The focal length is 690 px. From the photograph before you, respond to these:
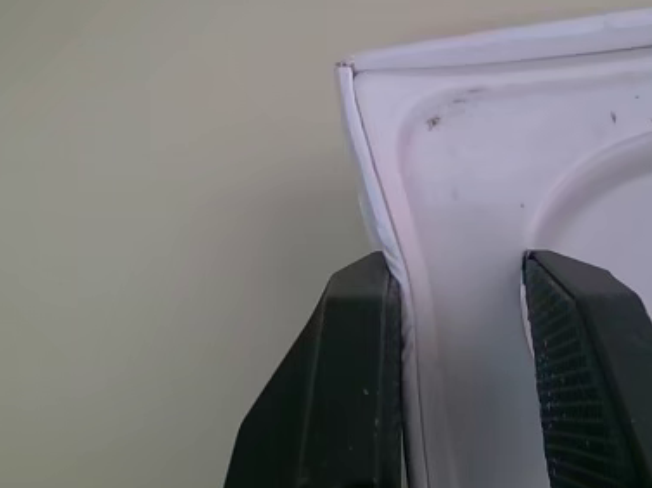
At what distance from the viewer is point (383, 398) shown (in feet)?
0.214

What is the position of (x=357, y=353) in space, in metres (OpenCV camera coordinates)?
(0.003, 0.011, 0.070)

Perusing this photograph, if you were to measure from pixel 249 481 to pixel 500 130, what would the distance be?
0.068 meters

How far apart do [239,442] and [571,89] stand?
3.06 inches

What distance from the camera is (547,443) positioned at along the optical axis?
0.079 m

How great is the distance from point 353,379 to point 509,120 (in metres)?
0.058

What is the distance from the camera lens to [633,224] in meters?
0.108

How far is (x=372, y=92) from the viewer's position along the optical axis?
0.105 meters

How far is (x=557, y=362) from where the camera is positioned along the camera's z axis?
0.253ft

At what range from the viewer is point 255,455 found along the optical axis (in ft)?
0.212

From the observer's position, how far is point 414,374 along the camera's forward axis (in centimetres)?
9.2

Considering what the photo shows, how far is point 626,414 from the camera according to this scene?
0.060 m

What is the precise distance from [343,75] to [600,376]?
0.062 metres

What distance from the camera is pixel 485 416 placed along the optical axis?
0.308 ft

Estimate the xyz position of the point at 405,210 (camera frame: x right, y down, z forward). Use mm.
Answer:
(12, -5, 100)

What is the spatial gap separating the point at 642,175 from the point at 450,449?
0.056 meters

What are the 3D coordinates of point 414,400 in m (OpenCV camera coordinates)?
(0.012, 0.021, 0.091)
